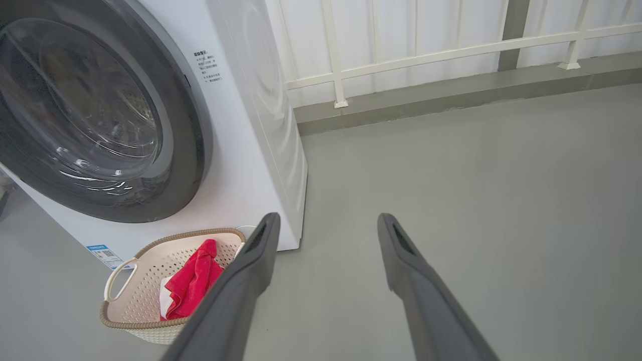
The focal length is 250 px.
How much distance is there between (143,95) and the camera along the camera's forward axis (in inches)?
16.15

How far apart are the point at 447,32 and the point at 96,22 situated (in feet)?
4.893

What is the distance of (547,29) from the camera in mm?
1171

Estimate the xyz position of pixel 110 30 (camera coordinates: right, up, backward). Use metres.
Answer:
(-0.308, 0.250, -0.343)

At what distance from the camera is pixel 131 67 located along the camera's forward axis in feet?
1.245

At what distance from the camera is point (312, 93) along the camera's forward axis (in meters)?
1.455

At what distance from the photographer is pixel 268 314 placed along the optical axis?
595 millimetres

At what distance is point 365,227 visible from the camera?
0.752 meters

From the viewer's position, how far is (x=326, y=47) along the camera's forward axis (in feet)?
4.276

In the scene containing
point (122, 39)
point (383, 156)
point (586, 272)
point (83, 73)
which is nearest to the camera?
point (122, 39)

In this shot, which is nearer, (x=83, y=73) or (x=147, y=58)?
(x=147, y=58)

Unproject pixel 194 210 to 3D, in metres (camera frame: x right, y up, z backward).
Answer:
(-0.315, -0.024, -0.612)

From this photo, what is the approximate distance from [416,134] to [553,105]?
668 mm

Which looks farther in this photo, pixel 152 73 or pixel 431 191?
pixel 431 191

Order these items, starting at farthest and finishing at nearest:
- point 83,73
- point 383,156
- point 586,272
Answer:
1. point 383,156
2. point 586,272
3. point 83,73

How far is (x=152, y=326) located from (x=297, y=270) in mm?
343

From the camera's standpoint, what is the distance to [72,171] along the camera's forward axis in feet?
1.740

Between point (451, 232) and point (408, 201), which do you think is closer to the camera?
point (451, 232)

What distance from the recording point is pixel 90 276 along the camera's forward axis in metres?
0.829

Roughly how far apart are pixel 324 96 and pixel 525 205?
1147 mm

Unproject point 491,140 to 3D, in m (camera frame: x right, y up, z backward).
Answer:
(0.699, 0.245, -0.986)

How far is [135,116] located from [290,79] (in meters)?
1.060

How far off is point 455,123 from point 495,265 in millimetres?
812
